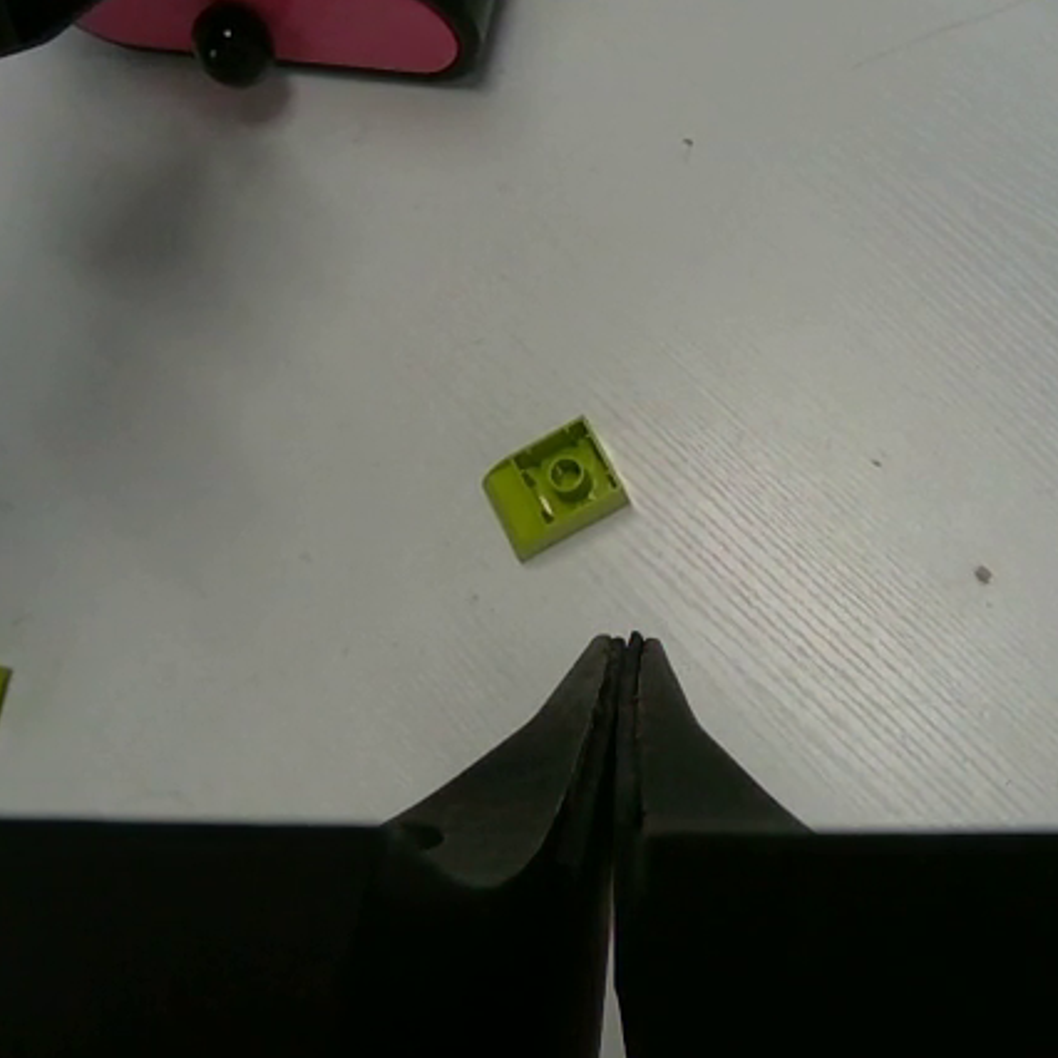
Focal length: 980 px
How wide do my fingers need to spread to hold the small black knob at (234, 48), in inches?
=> Around 1.1 inches across.
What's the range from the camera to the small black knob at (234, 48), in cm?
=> About 37.6 centimetres from the camera.
